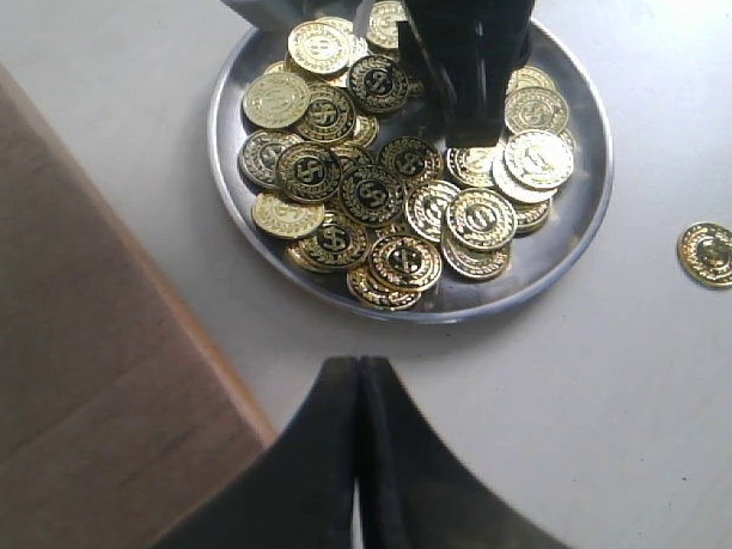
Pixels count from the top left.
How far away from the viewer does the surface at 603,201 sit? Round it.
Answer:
0.28 meters from the camera.
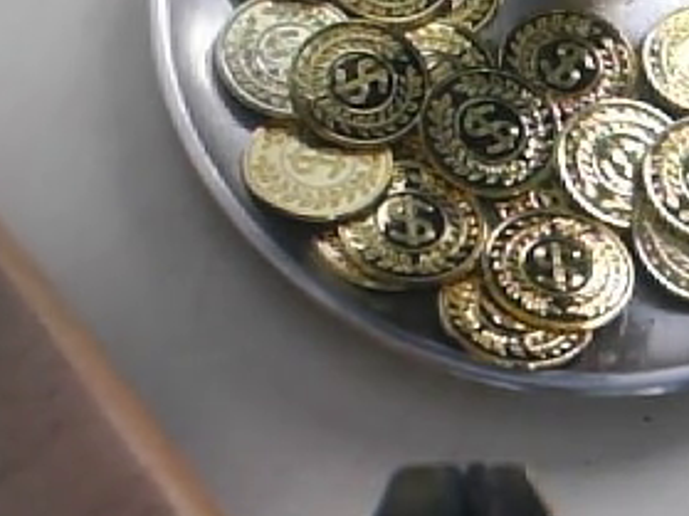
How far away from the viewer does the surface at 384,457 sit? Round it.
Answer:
0.26 meters from the camera.
